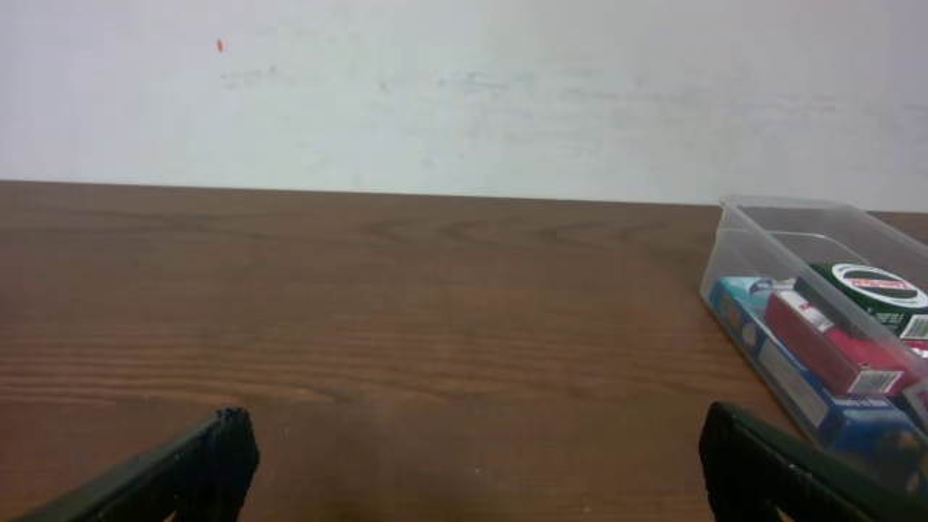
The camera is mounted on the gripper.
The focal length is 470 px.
Side offset from my fingertips to the container at <843, 371>? Reply in plain English.
Answer: Taken left-right from the claw, the container at <843, 371> is located 24.2 cm to the right.
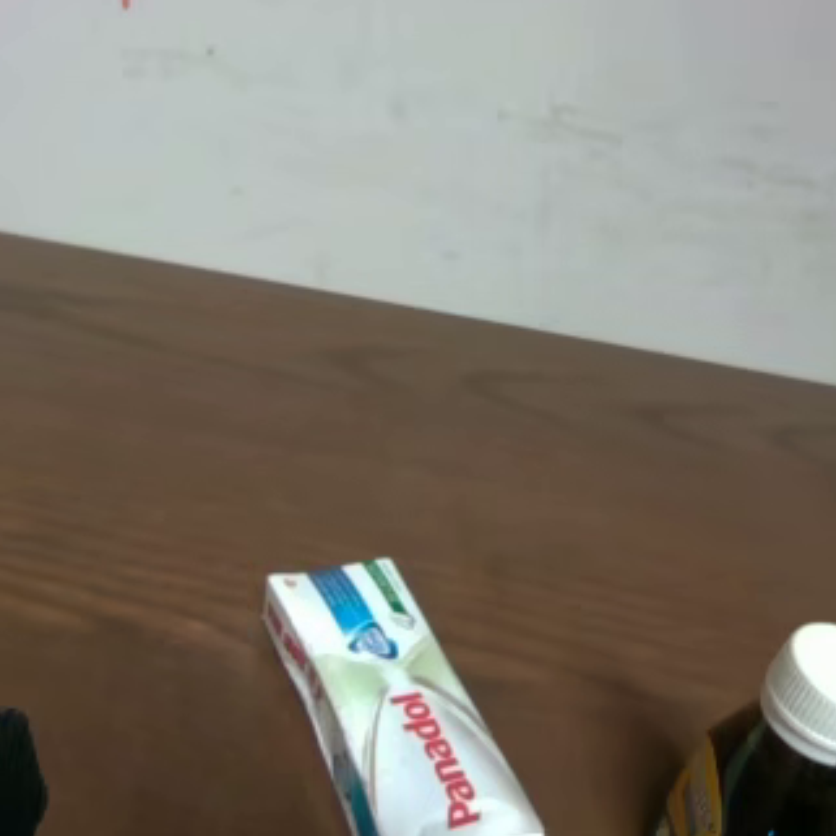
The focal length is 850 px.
Side offset from my fingertips to the white cap at <834, 668>? Reply in plain English.
Answer: Taken left-right from the claw, the white cap at <834, 668> is located 10.2 cm to the right.
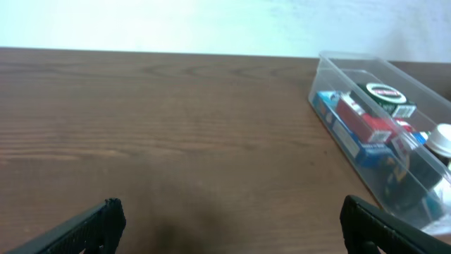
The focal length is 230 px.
Side offset from my fingertips to the container at <420, 204>? Reply in plain English.
Answer: Taken left-right from the claw, the container at <420, 204> is located 20.8 cm to the right.
